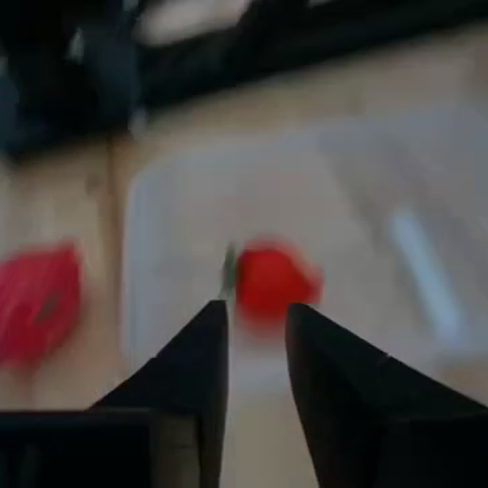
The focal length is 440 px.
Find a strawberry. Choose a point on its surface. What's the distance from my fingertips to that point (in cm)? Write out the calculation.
Where the fingertips would meet: at (258, 325), depth: about 11.0 cm
Strawberry: at (19, 304), depth: about 20.0 cm
Forward = object depth - fingertip depth = 20.0 - 11.0 = 9.0 cm
Right of the fingertips: about -10.1 cm
Down from the fingertips: about 0.6 cm
Distance = sqrt(forward^2 + right^2 + down^2) = sqrt(9.0^2 + (-10.1)^2 + 0.6^2) = 13.5 cm
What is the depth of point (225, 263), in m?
0.24
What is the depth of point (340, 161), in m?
0.28
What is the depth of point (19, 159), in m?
0.32
